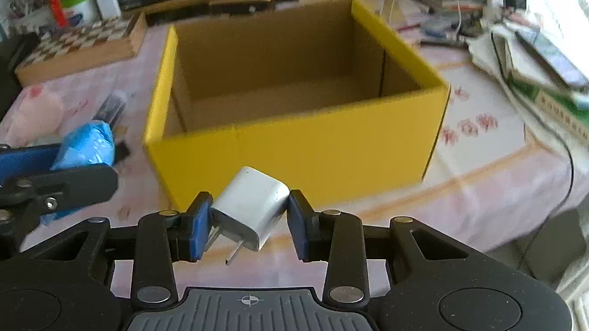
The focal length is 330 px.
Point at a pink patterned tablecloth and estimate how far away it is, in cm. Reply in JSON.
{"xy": [479, 167], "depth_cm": 29.7}
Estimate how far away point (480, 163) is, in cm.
30.0
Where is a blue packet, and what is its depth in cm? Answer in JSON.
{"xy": [87, 143], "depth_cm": 14.5}
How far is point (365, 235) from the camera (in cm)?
8.8
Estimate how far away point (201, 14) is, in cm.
71.8
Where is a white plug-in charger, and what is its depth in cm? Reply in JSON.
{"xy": [252, 205], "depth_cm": 13.2}
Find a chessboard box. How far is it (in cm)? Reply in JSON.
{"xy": [83, 53], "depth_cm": 57.0}
